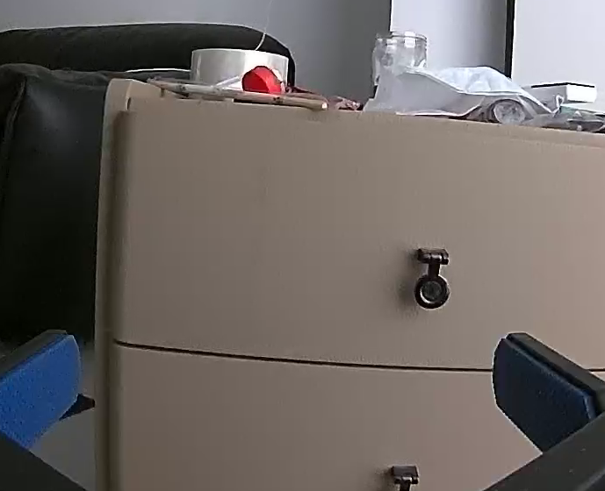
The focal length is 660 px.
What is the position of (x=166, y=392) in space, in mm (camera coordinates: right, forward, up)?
(-88, 418, -97)

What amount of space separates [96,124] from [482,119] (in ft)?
2.394

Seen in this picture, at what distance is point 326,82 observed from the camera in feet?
6.104

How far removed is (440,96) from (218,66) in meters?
0.211

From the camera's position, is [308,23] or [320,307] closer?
[320,307]

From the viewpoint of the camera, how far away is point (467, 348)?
41.2cm

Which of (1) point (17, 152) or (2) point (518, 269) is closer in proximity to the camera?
(2) point (518, 269)

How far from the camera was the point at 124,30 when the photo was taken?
1803 mm

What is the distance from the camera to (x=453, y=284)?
0.406 metres

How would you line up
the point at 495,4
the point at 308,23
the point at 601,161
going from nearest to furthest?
the point at 601,161 < the point at 495,4 < the point at 308,23

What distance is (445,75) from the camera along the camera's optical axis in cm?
42.1

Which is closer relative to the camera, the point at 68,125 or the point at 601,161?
the point at 601,161

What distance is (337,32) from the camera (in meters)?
1.823

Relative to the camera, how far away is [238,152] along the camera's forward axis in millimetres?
397

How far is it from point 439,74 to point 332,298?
0.164m

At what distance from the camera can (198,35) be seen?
5.499ft

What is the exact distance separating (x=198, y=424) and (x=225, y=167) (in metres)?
0.170

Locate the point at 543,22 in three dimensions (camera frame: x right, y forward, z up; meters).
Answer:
(0.446, 1.099, 0.402)

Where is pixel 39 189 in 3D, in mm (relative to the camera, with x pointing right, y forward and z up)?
(-398, 935, 79)

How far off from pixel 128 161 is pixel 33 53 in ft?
5.754

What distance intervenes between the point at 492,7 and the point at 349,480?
1086mm

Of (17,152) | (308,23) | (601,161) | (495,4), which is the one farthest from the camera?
(308,23)

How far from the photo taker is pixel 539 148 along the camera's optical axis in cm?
39.6
